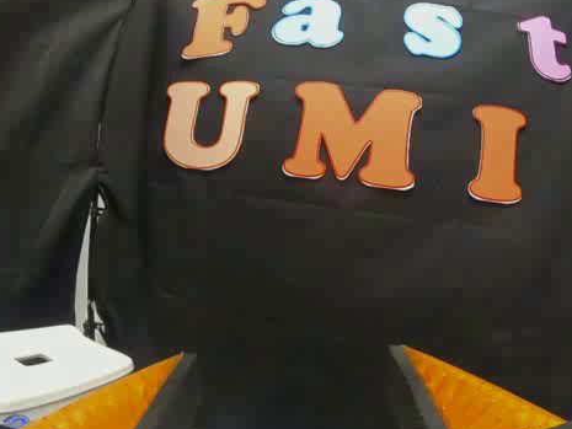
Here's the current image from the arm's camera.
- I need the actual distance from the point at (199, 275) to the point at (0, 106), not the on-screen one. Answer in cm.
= 84.6
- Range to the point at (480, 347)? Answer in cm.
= 96.6
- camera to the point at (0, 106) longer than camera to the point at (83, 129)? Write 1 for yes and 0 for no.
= 0
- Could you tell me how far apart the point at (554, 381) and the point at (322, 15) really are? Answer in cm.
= 150.7
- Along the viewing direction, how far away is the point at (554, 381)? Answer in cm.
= 90.3
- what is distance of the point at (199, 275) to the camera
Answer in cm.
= 118.8
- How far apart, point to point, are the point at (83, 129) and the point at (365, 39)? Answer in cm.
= 100.5
